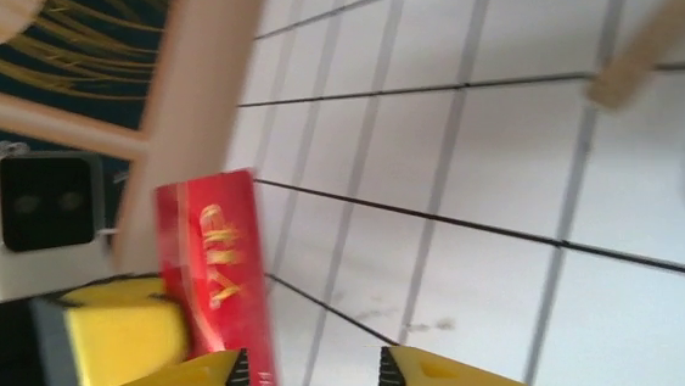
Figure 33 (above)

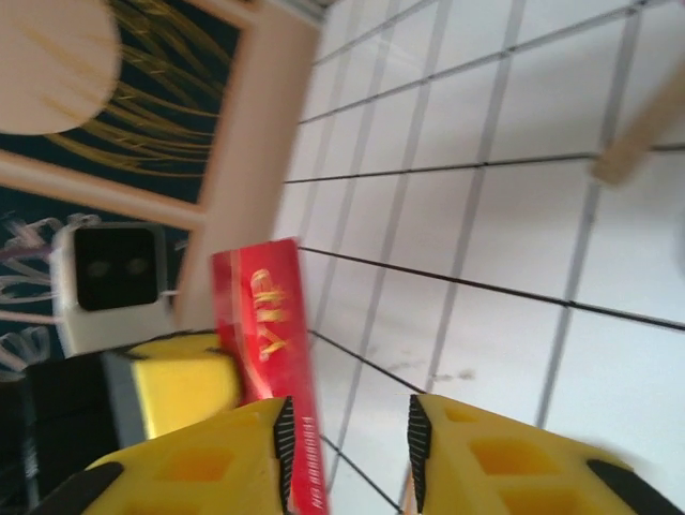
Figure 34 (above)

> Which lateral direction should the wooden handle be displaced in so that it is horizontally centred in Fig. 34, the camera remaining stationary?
left
